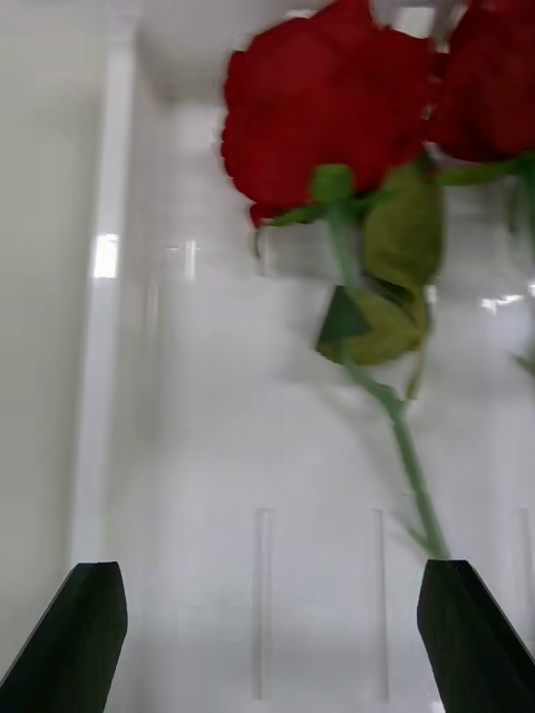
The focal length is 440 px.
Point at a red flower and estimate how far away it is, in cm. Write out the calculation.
Position in the image: (337, 82)
Endpoints: (224, 128), (428, 74)
Span in pixels = sqrt((428 - 224)^2 + (128 - 74)^2) = 211 px
Real span ≈ 7.6 cm
Depth = focal length * real span / span in pixels = 440 * 7.6 / 211 = 15.8 cm
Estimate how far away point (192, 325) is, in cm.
20.2
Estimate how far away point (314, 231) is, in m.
0.206
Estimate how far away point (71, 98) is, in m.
0.233
